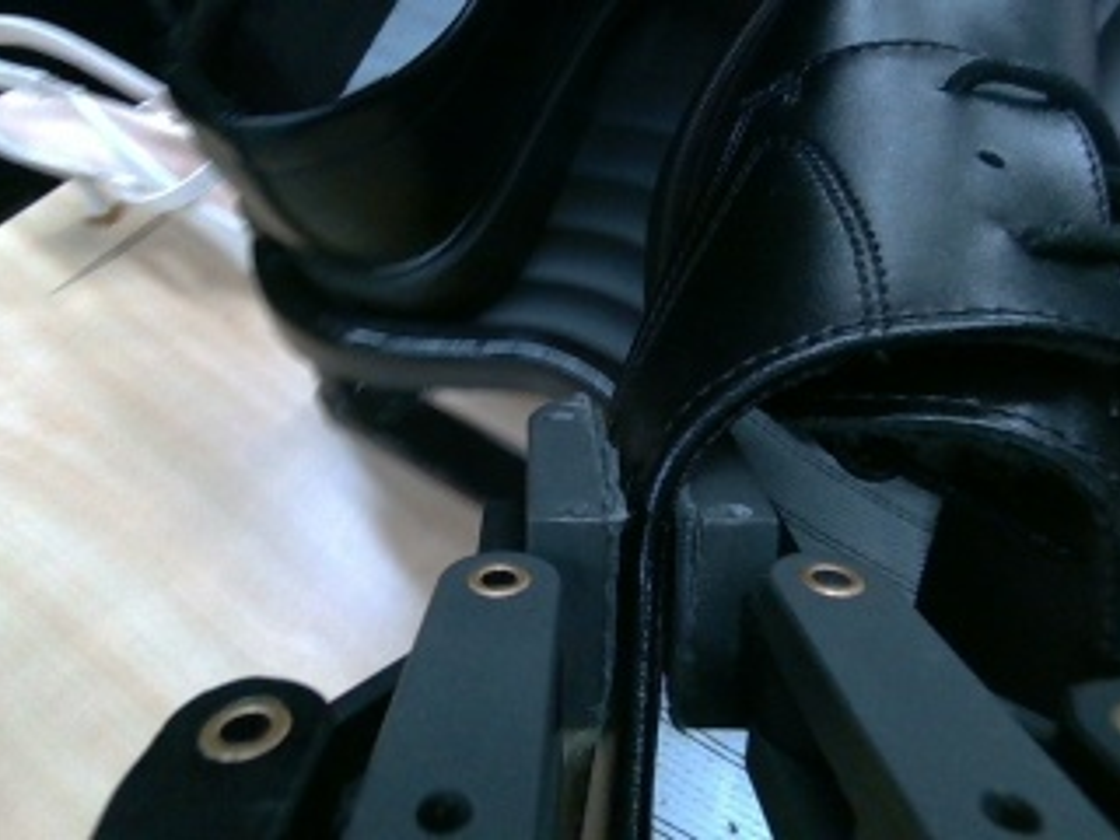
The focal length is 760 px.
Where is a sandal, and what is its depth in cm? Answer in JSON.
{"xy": [110, 145], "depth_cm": 36.9}
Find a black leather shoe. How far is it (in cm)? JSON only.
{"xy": [393, 176], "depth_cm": 18.6}
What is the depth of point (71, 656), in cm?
29.4
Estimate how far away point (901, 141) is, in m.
0.10
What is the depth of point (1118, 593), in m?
0.09
